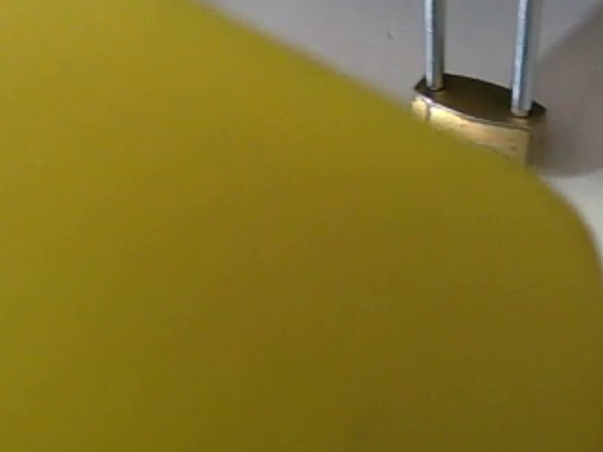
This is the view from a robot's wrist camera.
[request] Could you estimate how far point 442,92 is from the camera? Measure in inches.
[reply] 6.6 inches
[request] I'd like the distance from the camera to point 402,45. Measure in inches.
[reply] 7.8 inches
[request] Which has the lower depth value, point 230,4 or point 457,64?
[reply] point 457,64
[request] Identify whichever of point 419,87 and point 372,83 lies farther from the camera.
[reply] point 372,83
